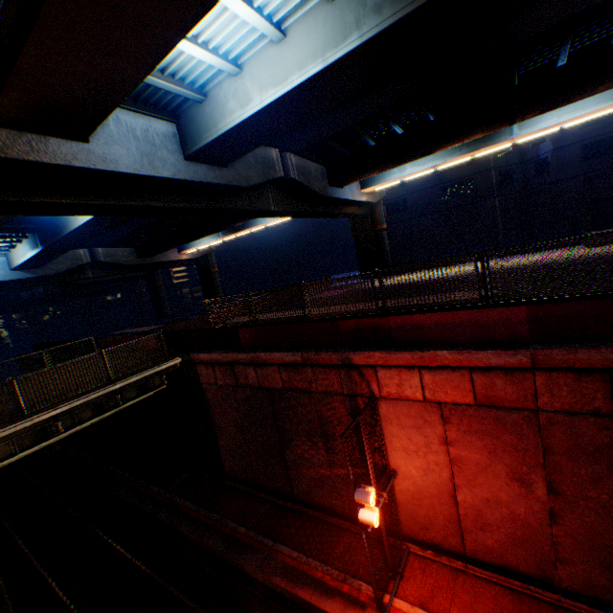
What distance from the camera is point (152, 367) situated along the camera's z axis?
507 inches

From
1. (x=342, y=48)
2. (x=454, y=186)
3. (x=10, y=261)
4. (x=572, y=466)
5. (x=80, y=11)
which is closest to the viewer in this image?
(x=80, y=11)

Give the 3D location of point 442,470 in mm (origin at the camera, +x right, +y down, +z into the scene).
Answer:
(3679, 4459, 8320)

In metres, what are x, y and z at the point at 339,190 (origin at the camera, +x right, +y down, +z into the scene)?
(2.37, -8.35, 22.00)

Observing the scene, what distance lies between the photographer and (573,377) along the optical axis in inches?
245

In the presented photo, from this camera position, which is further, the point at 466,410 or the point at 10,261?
the point at 10,261

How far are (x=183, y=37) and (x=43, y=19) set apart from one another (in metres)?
2.26

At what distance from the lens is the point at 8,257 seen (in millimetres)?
26500

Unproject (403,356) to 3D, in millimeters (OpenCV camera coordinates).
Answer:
(2524, 1305, 7957)

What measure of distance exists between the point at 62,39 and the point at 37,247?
22.3m

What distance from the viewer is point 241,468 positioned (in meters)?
13.5

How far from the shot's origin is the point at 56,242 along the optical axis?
20.5 metres

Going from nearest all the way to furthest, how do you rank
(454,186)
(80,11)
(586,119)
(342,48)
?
(80,11) < (342,48) < (586,119) < (454,186)

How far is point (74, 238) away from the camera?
66.5ft

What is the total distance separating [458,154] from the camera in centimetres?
2084

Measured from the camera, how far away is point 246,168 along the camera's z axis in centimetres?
1445

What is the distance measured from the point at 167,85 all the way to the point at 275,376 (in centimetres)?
988

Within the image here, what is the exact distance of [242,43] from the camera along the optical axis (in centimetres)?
875

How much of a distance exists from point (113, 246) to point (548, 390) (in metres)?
38.9

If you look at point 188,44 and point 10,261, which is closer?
point 188,44

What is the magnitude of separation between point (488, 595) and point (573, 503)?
3334 mm

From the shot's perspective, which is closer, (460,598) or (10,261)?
(460,598)

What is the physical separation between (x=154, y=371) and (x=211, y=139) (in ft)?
30.4
